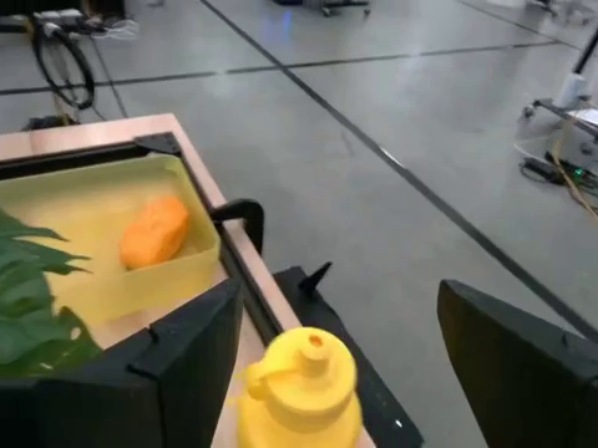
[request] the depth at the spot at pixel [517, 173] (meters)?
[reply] 2.41 metres
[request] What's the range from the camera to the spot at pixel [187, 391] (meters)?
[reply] 0.07 metres
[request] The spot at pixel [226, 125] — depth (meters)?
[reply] 2.46 metres
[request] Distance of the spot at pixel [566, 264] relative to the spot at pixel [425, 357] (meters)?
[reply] 0.95 metres
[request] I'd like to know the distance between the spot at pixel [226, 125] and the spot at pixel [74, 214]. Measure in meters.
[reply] 2.05 metres
